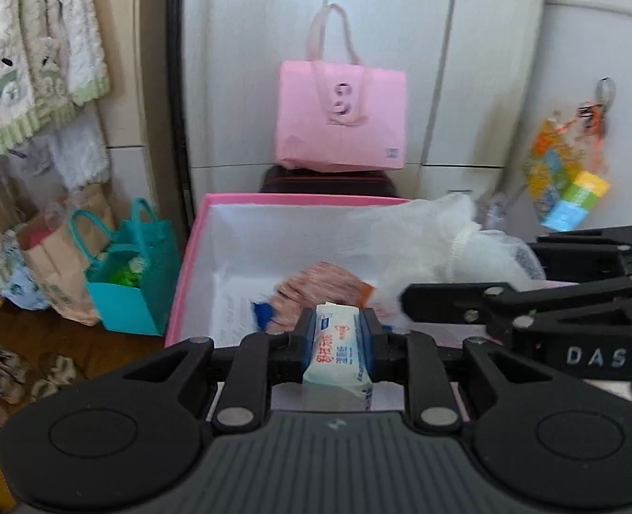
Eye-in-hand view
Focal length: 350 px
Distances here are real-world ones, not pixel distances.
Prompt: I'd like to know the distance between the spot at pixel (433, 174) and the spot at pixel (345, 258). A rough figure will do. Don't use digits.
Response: eighty-three centimetres

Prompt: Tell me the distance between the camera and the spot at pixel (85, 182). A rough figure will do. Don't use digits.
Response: eighty-eight centimetres

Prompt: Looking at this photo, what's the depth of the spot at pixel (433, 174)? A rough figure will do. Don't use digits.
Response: one hundred seven centimetres

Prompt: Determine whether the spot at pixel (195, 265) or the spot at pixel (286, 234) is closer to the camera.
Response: the spot at pixel (195, 265)

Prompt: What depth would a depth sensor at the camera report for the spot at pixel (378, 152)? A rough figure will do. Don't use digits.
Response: eighty-one centimetres

